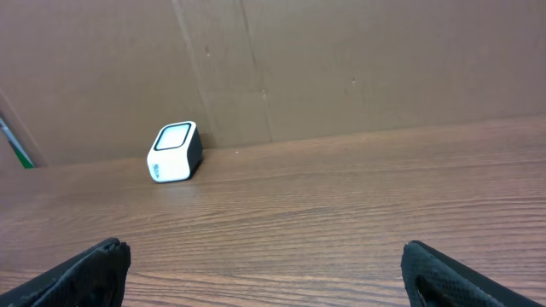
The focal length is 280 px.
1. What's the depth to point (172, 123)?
Approximately 70 centimetres.
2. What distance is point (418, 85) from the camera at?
54 centimetres.
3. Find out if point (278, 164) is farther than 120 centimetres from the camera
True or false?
false
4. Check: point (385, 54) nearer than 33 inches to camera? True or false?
true
